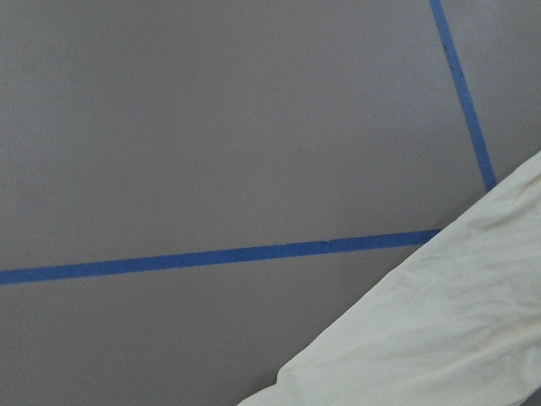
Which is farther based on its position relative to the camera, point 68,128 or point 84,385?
point 68,128

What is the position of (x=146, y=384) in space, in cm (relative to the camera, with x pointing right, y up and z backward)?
(-7.5, -10.9, -23.8)

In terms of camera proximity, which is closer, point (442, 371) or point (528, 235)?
point (442, 371)

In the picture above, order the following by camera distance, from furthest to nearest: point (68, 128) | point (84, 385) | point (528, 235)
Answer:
1. point (68, 128)
2. point (528, 235)
3. point (84, 385)

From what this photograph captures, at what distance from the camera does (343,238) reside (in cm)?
27.0

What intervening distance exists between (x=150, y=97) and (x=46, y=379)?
0.669 feet

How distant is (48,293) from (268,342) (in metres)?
0.145

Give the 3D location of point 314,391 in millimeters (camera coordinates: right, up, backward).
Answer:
(26, -112, -236)

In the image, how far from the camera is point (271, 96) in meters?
0.305

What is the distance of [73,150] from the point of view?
28.6cm

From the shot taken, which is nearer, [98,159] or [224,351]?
[224,351]

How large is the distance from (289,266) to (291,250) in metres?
0.011

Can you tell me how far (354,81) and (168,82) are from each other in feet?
0.479

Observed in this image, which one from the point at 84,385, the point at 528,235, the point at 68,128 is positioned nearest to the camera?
the point at 84,385

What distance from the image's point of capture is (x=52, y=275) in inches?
10.14

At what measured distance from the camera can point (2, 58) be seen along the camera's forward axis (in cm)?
31.1

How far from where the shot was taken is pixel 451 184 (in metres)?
0.285

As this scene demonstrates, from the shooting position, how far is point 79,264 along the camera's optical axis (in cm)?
26.0

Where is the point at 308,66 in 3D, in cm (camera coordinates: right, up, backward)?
(3.0, 11.1, -31.5)

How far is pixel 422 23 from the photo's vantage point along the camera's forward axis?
332 millimetres

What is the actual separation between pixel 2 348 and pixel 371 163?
0.894ft

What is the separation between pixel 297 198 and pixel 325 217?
0.024 m

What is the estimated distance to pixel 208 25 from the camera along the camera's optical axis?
32.5 centimetres
